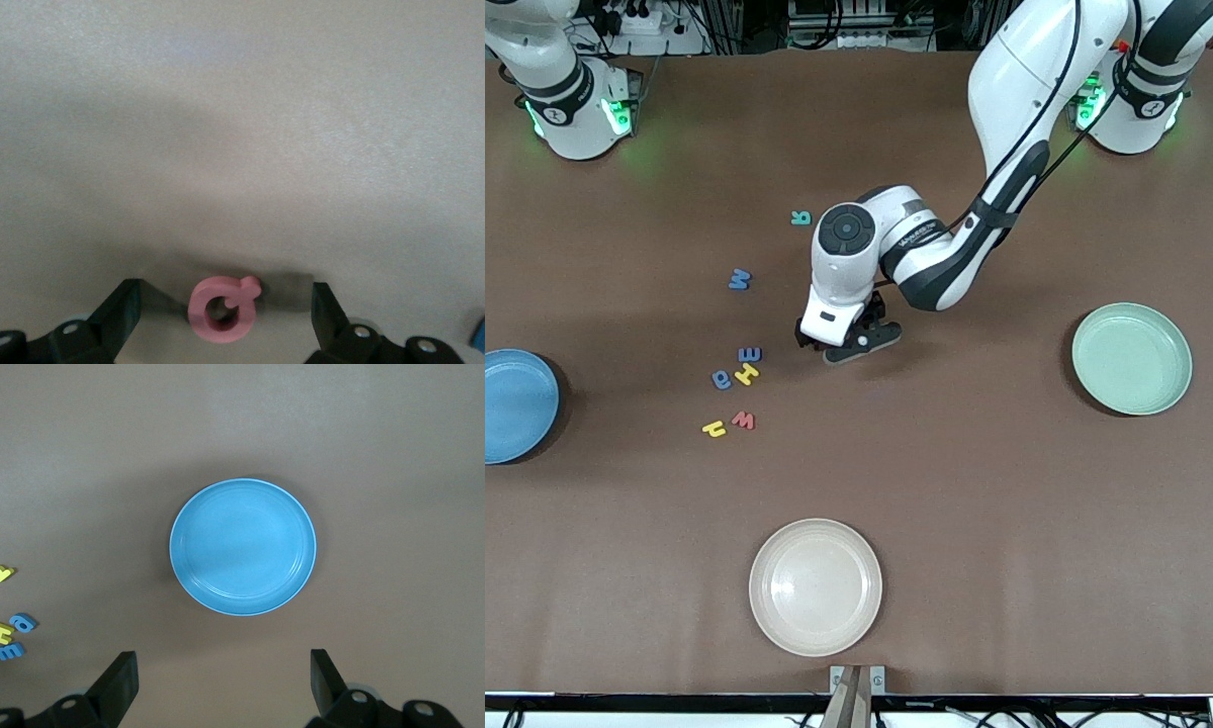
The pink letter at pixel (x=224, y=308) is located 0.015 m from the end effector's fingertips.
